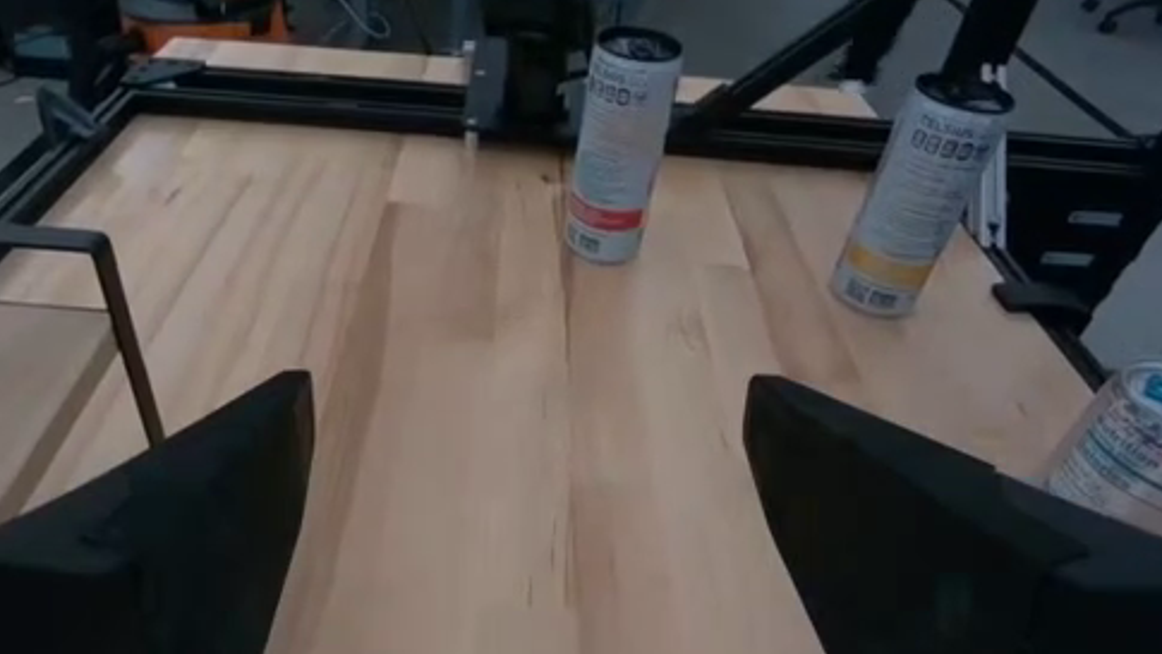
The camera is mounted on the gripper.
the can near [636, 56] actual length: 0.161 meters
the can near [636, 56] width estimate: 0.057 meters
the can near [636, 56] camera range: 0.478 meters
